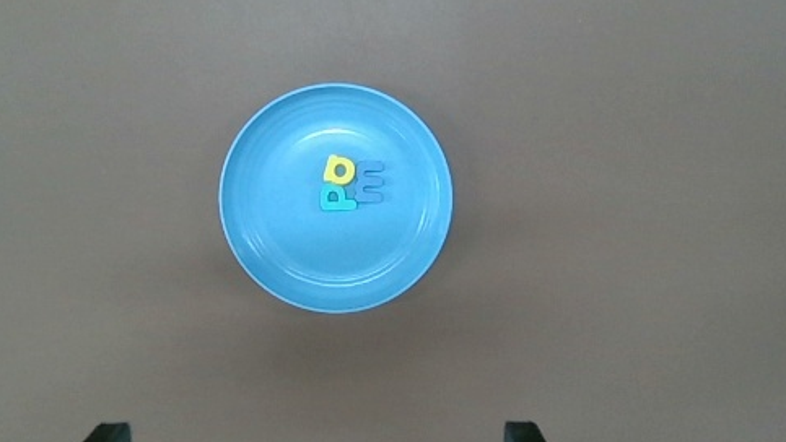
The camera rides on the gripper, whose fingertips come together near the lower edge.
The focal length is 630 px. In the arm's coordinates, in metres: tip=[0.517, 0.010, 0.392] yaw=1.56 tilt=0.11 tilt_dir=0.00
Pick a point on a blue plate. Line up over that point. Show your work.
Blue plate: pixel (334, 200)
Where the gripper would land: (347, 184)
Offset right in the picture ~ -0.012 m
Offset up in the picture ~ -0.014 m
Picture right, in the arm's axes = (cos(yaw), sin(yaw)) = (cos(1.56), sin(1.56)) = (0.011, 1.000)
Picture up, in the arm's axes = (-sin(yaw), cos(yaw)) = (-1.000, 0.011)
Move = offset right * picture right + offset up * picture up = -0.012 * (0.011, 1.000) + (-0.014) * (-1.000, 0.011) = (0.014, -0.012) m
New position = tip + move = (0.517, 0.010) + (0.014, -0.012) = (0.531, -0.002) m
Distance to move = sqrt(0.014**2 + (-0.012)**2) = 0.018 m
Already lined up (within 0.02 m)? 0.018 < 0.02, so yes
